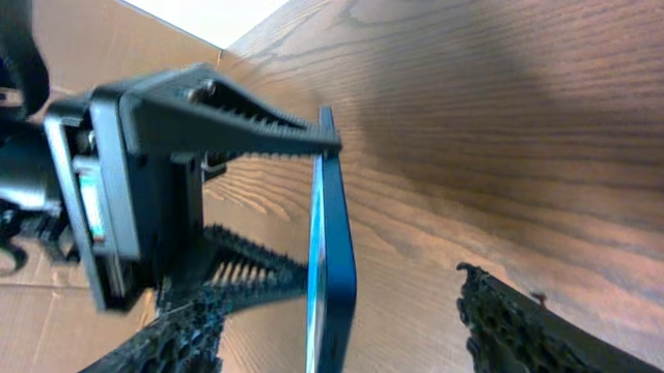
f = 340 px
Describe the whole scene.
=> A black gripper with ridged jaws reaches in from the left and holds a thin, flat blue object over a brown wood-grain surface. Dark, knobbly fingertips stick up from the bottom edge of the view. The wood surface fills most of the background.
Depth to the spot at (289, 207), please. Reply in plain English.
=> 391 mm, roughly.
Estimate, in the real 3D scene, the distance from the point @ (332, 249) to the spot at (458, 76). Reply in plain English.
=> I'd say 214 mm.
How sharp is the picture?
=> The picture is somewhat soft, with fine details looking a little blurry.
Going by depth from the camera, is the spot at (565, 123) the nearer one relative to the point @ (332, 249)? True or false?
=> False.
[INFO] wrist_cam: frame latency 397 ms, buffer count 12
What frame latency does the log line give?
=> The log line gives a frame latency of 397 ms.
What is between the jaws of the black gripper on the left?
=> A thin, flat blue object is between the jaws of the gripper.
